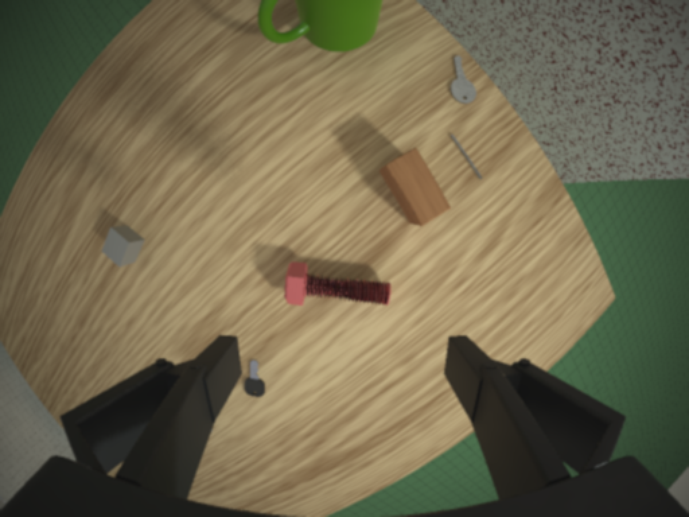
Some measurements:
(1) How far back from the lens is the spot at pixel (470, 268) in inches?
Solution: 10.8 in
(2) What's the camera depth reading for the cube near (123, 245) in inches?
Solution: 9.4 in
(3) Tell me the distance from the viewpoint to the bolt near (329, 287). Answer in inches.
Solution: 9.9 in
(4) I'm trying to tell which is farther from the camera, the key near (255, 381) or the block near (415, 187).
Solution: the key
